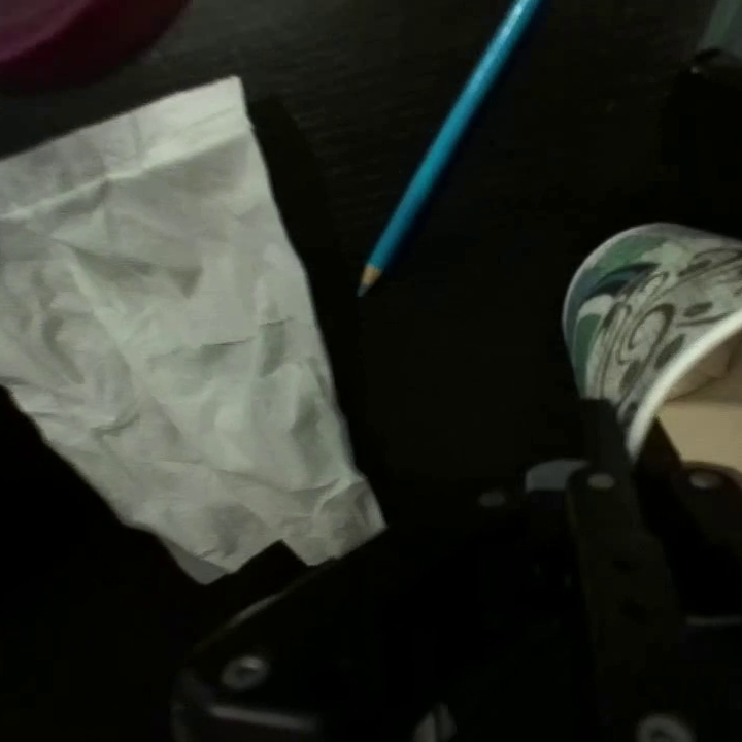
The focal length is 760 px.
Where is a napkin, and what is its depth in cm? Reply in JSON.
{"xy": [100, 269], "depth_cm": 29.1}
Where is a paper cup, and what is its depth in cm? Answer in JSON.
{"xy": [709, 321], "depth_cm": 14.8}
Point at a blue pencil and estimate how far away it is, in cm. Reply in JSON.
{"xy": [411, 199], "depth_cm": 27.5}
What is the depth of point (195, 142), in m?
0.262
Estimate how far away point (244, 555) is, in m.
0.348
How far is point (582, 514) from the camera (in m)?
0.117
